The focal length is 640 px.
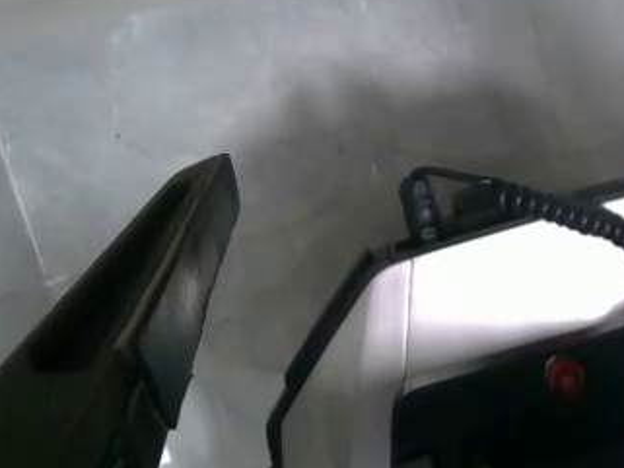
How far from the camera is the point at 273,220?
2.181 feet

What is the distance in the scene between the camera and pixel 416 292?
43.5cm

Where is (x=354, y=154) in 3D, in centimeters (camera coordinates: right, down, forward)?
(4.5, -8.2, 64.6)

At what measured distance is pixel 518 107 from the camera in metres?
0.632

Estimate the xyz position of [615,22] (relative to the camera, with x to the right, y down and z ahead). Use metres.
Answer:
(0.316, -0.223, 0.610)

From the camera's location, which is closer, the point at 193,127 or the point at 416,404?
the point at 416,404

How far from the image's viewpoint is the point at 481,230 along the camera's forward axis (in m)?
0.431

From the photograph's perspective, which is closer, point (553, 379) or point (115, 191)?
point (553, 379)

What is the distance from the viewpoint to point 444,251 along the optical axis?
427 millimetres

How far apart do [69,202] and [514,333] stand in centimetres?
44.7

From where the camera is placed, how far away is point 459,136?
0.640 meters

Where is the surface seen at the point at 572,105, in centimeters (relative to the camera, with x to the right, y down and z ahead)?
(27.5, -13.6, 63.0)

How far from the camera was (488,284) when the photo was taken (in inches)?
17.04

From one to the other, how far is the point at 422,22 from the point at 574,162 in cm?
22.0

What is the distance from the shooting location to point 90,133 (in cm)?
64.5

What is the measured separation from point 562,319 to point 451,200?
119 millimetres

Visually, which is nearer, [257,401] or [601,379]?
[601,379]

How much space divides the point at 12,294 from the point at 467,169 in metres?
0.445

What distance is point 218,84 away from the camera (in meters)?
0.631

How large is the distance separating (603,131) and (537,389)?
1.067ft

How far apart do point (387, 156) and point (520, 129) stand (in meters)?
0.143
